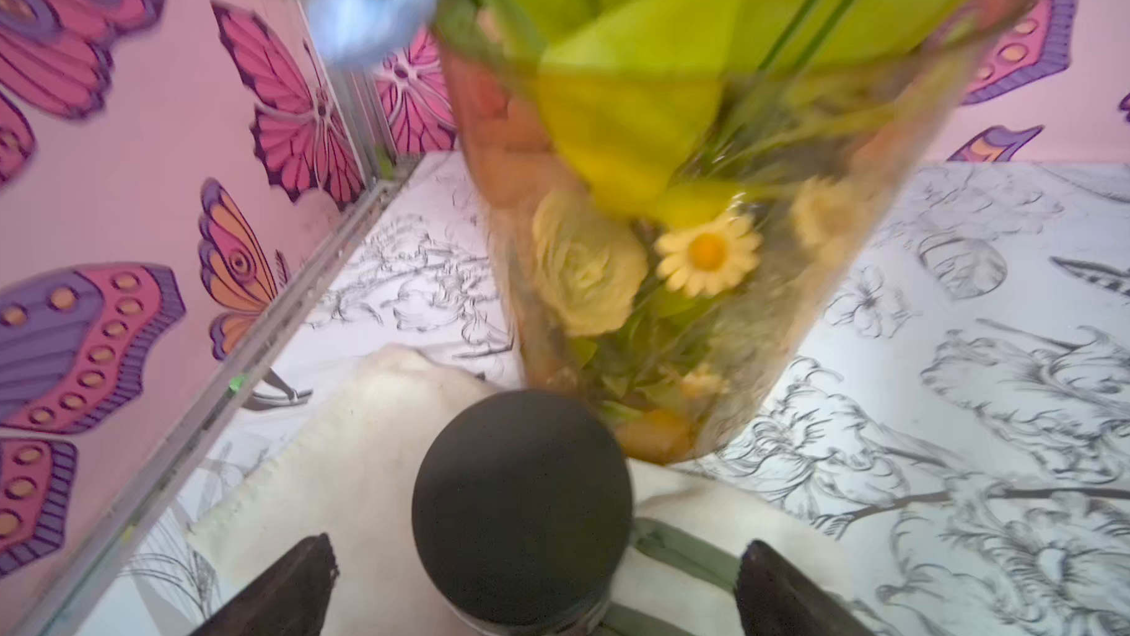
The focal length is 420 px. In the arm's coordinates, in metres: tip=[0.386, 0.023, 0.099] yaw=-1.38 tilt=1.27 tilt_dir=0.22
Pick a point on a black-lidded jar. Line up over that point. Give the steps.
Black-lidded jar: pixel (521, 510)
Going straight down, the gripper lands at: (544, 598)
Gap right in the picture: about -0.006 m
Gap up in the picture: about 0.022 m
Picture right, in the arm's axes = (cos(yaw), sin(yaw)) = (cos(-1.38), sin(-1.38)) = (0.190, -0.982)
Picture up, in the arm's axes = (-sin(yaw), cos(yaw)) = (0.982, 0.190)
Move = gap right * picture right + gap up * picture up = -0.006 * (0.190, -0.982) + 0.022 * (0.982, 0.190) = (0.020, 0.010) m
New position = tip + move = (0.386, 0.023) + (0.020, 0.010) = (0.406, 0.033) m
Length of the move = sqrt(0.020^2 + 0.010^2) = 0.022 m
Lined up to begin with (within 0.02 m)? 0.022 >= 0.02, so no
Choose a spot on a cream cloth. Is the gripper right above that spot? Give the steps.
Cream cloth: pixel (347, 478)
Going straight down, the gripper lands at: (544, 598)
Gap right in the picture: about -0.101 m
Gap up in the picture: about 0.066 m
Picture right, in the arm's axes = (cos(yaw), sin(yaw)) = (cos(-1.38), sin(-1.38)) = (0.190, -0.982)
Picture up, in the arm's axes = (-sin(yaw), cos(yaw)) = (0.982, 0.190)
Move = gap right * picture right + gap up * picture up = -0.101 * (0.190, -0.982) + 0.066 * (0.982, 0.190) = (0.046, 0.112) m
New position = tip + move = (0.386, 0.023) + (0.046, 0.112) = (0.432, 0.135) m
Length of the move = sqrt(0.046^2 + 0.112^2) = 0.121 m
Lined up (within 0.02 m)? 0.121 >= 0.02, so no
